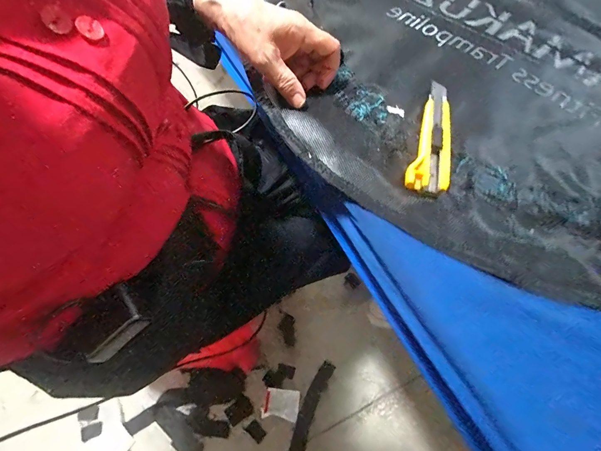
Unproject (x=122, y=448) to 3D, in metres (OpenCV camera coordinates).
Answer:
(-0.463, 0.581, 0.797)

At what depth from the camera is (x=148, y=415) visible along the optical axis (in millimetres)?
824

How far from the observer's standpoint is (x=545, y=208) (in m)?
0.31

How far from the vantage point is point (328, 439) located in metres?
0.82

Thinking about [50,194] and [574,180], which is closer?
[50,194]

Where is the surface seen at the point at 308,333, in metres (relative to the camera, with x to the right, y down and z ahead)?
(0.025, 0.335, 0.953)

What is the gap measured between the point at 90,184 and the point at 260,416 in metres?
0.80

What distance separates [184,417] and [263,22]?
0.93 metres

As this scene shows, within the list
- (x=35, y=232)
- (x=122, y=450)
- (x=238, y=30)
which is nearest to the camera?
(x=35, y=232)

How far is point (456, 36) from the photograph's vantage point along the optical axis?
0.43 m

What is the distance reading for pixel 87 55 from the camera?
6.35 inches

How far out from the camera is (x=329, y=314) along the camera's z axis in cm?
98.2

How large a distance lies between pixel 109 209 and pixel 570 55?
0.59 metres

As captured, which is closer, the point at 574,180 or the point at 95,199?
the point at 95,199

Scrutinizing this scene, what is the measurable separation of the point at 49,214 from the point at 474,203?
396mm

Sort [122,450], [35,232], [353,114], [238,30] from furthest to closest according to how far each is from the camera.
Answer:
[122,450], [353,114], [238,30], [35,232]

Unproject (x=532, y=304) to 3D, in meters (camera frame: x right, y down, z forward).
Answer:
(0.199, 0.068, 0.262)

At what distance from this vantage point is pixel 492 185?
0.32 m

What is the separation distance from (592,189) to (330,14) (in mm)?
407

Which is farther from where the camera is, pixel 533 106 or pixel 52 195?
pixel 533 106

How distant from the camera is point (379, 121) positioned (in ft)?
1.17

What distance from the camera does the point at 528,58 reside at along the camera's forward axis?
0.40m

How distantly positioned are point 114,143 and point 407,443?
973 millimetres
